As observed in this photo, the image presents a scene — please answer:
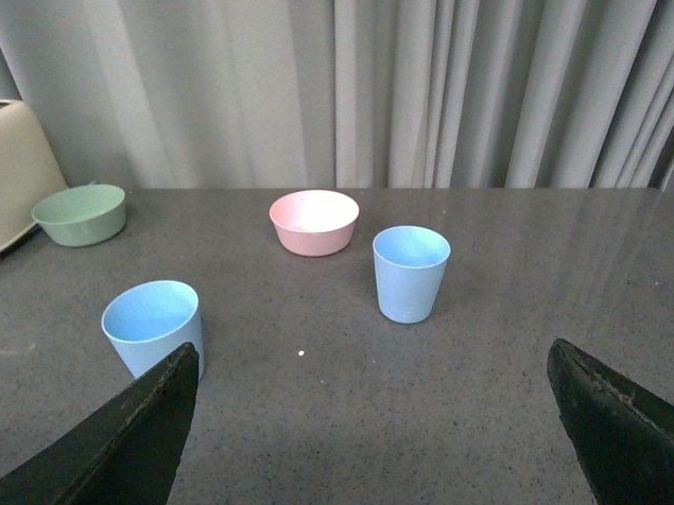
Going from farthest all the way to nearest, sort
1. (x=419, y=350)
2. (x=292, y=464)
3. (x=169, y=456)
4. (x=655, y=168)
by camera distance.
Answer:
(x=655, y=168) > (x=419, y=350) > (x=292, y=464) > (x=169, y=456)

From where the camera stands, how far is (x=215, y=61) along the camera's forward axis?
629 millimetres

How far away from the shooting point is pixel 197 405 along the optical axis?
0.360 metres

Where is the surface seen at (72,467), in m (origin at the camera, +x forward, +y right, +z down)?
(0.062, -0.039, 0.032)

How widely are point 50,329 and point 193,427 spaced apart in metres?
0.218

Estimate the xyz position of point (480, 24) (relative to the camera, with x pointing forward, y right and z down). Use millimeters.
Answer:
(602, 204, -325)

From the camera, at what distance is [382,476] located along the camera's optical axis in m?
0.308

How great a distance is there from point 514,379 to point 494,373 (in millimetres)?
18

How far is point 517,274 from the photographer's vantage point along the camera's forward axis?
0.518m

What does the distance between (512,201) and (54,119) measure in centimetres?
75.8

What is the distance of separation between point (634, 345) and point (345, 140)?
0.475m

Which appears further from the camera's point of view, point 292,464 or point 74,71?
point 74,71

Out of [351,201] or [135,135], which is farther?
[135,135]

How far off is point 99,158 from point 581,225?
78.9 cm

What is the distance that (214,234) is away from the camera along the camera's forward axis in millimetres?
600

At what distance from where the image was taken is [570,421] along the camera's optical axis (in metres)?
0.091

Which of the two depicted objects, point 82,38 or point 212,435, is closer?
point 212,435

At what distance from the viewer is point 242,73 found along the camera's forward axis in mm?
635

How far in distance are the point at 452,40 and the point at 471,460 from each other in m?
0.541

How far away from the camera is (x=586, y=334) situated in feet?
1.409

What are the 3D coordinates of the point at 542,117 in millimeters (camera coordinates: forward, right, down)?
(662, 323, -213)

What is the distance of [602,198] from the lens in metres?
0.692

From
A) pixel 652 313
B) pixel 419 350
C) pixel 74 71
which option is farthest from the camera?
pixel 74 71
